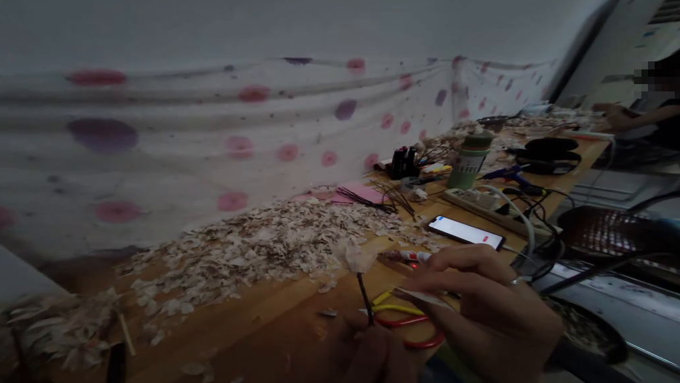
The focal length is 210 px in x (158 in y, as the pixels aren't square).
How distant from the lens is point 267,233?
1.653ft

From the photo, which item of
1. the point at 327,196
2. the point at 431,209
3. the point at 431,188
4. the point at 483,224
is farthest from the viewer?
the point at 431,188

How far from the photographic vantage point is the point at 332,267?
441 millimetres

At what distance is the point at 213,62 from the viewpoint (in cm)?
42.7

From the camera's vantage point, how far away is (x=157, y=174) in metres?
0.442

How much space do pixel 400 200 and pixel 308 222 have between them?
318 mm

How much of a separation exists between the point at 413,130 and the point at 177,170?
0.992 meters

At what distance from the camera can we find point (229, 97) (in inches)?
18.54

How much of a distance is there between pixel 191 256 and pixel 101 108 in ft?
1.411

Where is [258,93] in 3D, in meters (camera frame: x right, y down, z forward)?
(-0.199, -0.310, 0.509)

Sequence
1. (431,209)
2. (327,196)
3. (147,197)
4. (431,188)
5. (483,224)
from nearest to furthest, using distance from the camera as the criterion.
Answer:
1. (147,197)
2. (483,224)
3. (431,209)
4. (327,196)
5. (431,188)

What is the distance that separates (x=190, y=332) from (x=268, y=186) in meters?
0.481

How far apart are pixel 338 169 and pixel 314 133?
0.694ft

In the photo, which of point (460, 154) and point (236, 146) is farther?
point (460, 154)

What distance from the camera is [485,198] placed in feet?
2.017

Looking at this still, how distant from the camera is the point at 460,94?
115.6cm

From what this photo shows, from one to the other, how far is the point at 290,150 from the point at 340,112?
239 mm

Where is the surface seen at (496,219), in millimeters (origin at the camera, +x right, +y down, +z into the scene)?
(399, 98, 582)

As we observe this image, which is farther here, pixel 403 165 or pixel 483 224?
pixel 403 165

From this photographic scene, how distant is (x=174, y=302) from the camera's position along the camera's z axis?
359mm

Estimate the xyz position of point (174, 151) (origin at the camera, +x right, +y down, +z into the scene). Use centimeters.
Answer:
(-37.4, -12.0, 44.5)

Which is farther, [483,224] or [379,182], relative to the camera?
[379,182]

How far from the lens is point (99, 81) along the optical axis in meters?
0.325
